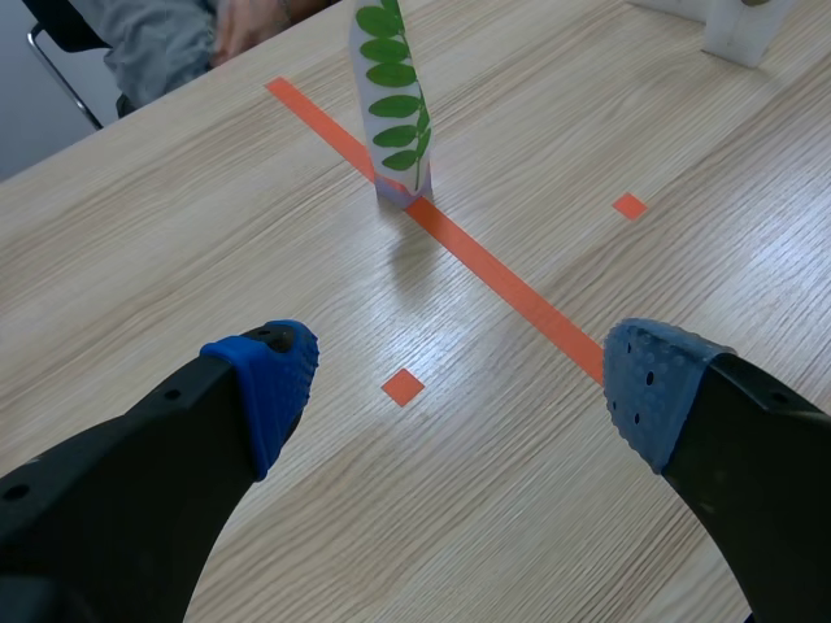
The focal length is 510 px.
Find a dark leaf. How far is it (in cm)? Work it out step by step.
Pixel: (399, 161)
Endpoints: (388, 167), (416, 154)
Size in pixels = sqrt((416 - 388)^2 + (167 - 154)^2) = 31 px
Real size ≈ 2.2 cm
Distance = focal length * real size / size in pixels = 510 * 2.2 / 31 = 36.2 cm
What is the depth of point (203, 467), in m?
0.09
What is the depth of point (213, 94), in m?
0.49
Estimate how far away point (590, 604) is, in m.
0.26
